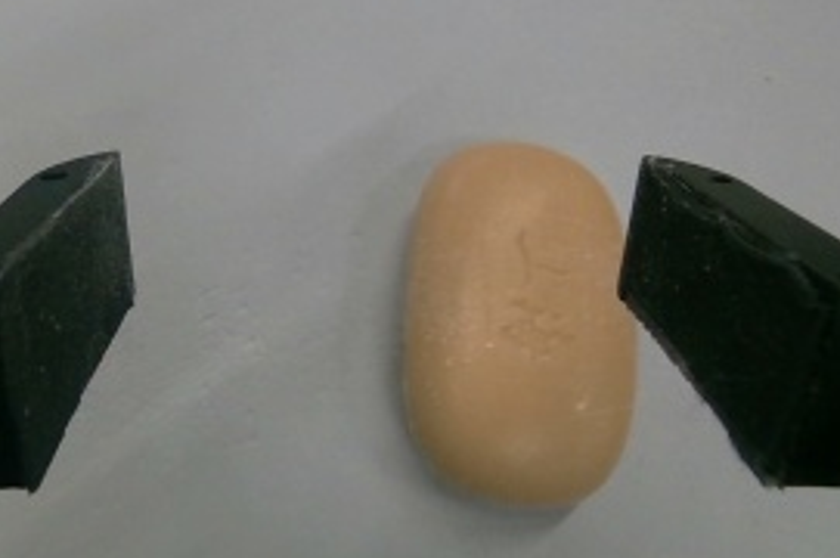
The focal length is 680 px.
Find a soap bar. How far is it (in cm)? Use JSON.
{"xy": [519, 320], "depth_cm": 15.9}
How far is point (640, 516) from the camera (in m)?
0.170
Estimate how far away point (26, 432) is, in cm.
7.4
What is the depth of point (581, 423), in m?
0.153
